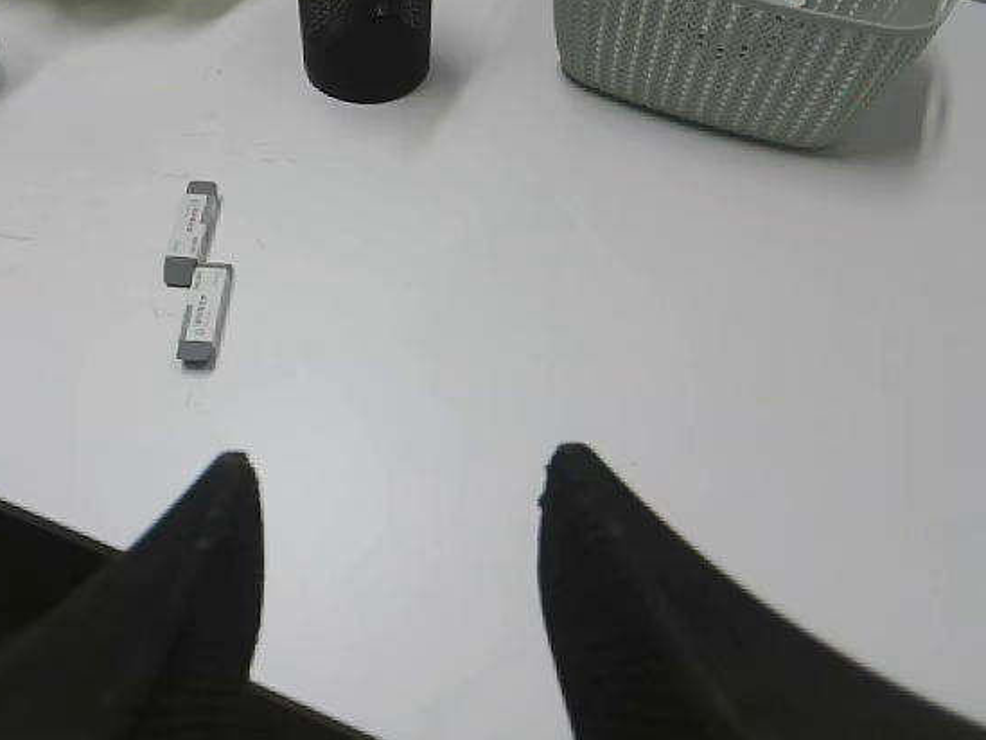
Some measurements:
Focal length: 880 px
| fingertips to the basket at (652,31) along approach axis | 38.2 cm |
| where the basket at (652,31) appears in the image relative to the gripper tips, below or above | above |
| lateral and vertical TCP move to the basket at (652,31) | 13.6 cm right and 2.7 cm up |
